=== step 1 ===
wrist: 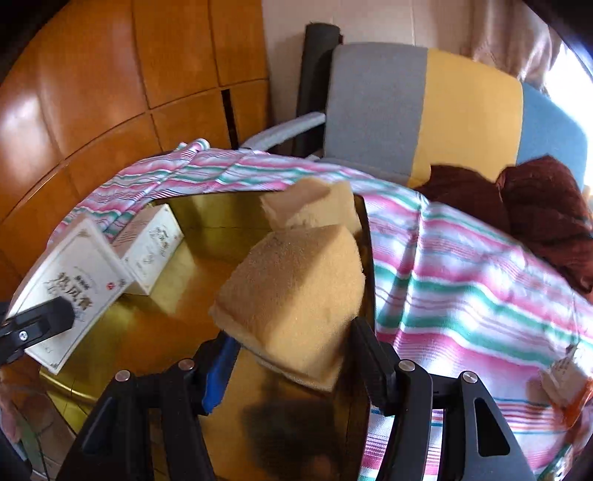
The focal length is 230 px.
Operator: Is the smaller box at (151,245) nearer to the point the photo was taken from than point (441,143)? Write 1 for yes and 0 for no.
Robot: 1
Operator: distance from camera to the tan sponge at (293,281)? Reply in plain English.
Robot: The tan sponge at (293,281) sits about 0.092 metres away.
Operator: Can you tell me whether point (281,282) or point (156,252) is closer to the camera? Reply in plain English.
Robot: Point (281,282).
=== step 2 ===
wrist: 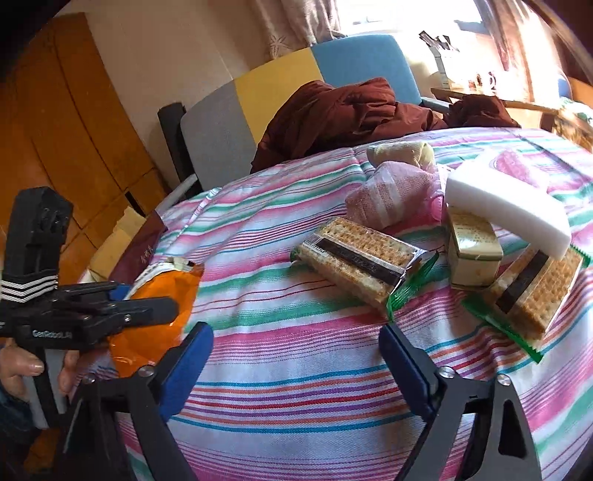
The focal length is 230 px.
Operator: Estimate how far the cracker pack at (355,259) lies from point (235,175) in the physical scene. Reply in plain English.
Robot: Straight line: 1.012 metres.
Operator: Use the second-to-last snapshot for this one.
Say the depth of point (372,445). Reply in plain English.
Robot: 0.105 metres from the camera.
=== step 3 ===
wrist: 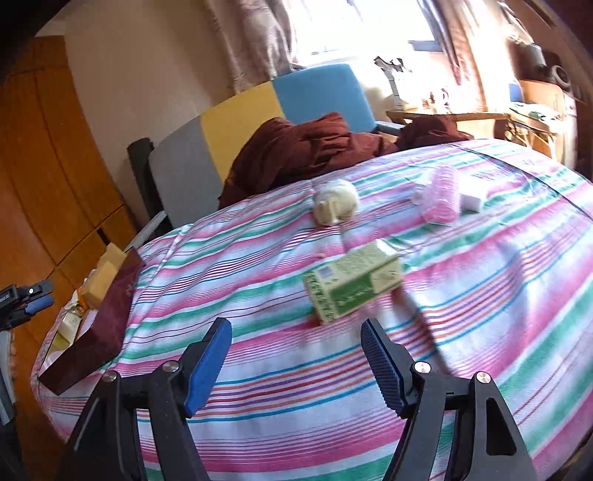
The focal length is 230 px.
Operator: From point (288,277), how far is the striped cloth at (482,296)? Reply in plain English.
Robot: Somewhere around 0.182 metres.
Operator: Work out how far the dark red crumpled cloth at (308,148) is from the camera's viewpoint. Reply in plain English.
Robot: Somewhere near 0.406 metres.
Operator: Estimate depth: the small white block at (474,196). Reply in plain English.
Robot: Around 0.197 metres.
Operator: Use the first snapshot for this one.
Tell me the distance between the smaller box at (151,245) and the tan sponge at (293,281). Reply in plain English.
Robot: 0.199 metres
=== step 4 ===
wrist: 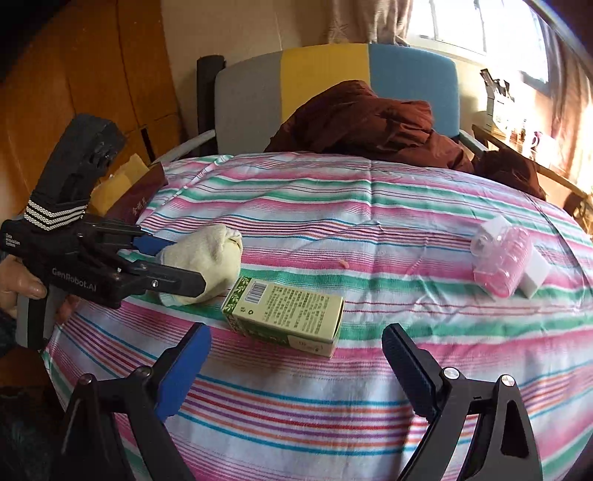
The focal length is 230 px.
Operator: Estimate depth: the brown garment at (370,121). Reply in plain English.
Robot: That's 0.307 metres.
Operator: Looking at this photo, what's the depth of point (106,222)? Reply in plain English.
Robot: Somewhere near 0.157 metres.
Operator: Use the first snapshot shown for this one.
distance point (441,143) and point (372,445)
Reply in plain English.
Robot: Roughly 0.843 metres in a straight line.
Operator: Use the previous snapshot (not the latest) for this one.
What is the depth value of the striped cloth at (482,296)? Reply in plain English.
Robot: Close to 0.127 metres.
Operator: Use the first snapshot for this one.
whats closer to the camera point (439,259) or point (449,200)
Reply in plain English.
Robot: Point (439,259) is in front.
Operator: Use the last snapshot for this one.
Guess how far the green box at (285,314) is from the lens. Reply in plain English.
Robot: 0.128 metres from the camera.
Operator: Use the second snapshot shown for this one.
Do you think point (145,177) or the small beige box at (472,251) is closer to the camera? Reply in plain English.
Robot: The small beige box at (472,251) is closer.
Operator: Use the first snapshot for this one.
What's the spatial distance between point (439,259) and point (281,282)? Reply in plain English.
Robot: Somewhere around 0.205 metres.
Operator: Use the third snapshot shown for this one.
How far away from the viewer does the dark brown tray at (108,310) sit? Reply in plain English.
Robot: Around 0.231 metres.
